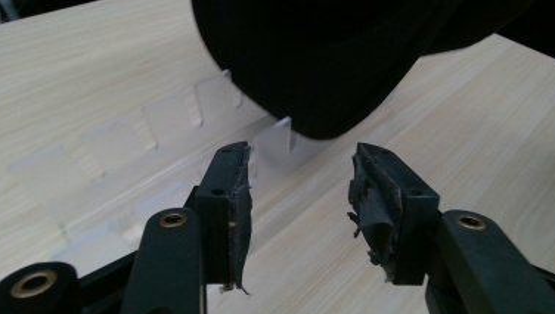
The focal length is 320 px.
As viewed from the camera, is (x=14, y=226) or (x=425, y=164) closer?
(x=14, y=226)

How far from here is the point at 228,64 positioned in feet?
0.753

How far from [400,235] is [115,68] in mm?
346

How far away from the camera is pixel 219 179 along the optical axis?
3.36 inches

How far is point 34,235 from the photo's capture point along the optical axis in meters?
0.216

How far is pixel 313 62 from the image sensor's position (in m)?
0.184

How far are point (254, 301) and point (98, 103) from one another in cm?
23.2

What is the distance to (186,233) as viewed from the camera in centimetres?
6.8

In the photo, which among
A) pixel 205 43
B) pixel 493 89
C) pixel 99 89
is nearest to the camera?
pixel 205 43

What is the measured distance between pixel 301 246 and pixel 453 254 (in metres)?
0.166

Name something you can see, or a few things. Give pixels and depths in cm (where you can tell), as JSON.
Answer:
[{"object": "tray", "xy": [146, 124], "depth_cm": 21.5}, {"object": "bag", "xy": [318, 49]}]

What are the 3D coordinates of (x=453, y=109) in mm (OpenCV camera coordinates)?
(184, -49, 333)

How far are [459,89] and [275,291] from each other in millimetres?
303

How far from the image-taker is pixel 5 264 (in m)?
0.202

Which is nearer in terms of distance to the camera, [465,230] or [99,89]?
[465,230]

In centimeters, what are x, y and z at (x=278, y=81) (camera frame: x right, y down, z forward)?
(0.0, -4.9, 20.7)

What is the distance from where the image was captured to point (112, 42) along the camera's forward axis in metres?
0.366

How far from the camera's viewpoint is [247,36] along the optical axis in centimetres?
20.6
